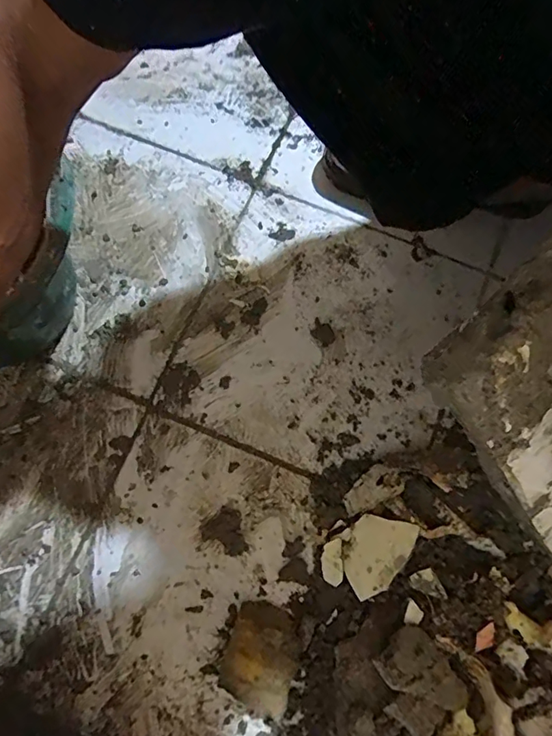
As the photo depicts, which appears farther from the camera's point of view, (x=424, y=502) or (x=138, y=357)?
(x=138, y=357)

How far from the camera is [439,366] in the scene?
0.170m

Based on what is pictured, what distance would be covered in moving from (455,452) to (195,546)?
0.286 metres

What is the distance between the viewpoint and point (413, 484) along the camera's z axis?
1.598ft

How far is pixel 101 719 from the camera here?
452 millimetres

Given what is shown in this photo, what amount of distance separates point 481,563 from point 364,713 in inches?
6.73

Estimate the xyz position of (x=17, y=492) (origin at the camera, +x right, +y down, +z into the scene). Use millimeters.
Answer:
(-270, 130, 505)

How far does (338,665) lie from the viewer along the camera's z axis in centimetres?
44.5

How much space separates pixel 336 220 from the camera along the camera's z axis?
1.949ft

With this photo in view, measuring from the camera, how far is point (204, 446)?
51.9 centimetres

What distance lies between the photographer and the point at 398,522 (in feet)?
1.524

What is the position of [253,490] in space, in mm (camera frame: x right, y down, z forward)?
(-24, 129, 508)

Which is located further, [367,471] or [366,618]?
[367,471]

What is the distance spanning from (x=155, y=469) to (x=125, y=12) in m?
0.408

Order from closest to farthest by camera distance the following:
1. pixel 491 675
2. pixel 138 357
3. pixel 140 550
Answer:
pixel 491 675 → pixel 140 550 → pixel 138 357

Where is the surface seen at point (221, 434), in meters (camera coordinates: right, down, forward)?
(-0.059, 0.071, 0.524)

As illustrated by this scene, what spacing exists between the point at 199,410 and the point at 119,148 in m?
0.350

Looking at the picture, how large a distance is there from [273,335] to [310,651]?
0.323 metres

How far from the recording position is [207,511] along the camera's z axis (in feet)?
1.646

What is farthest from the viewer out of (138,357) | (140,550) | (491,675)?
(138,357)

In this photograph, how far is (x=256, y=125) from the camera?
24.77 inches

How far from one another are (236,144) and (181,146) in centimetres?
7.0
